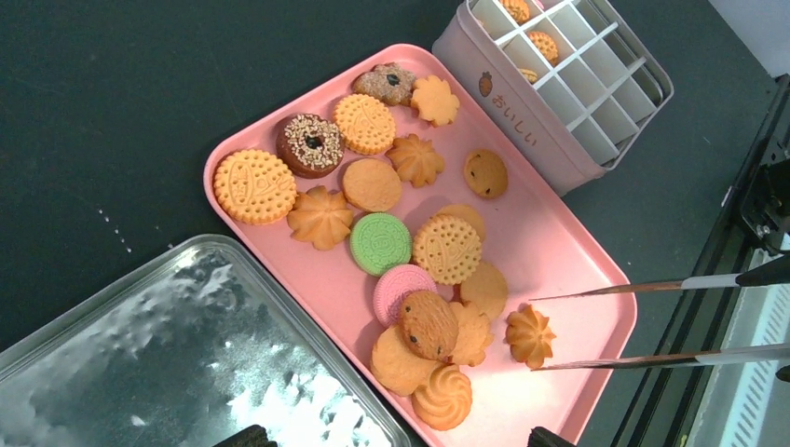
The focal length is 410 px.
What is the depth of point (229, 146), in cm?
24.9
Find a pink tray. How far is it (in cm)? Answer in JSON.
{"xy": [552, 261], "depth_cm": 33.4}
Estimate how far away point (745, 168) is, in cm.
51.1
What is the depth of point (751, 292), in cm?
42.6
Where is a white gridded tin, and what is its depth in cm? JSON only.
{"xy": [574, 116], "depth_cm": 33.9}
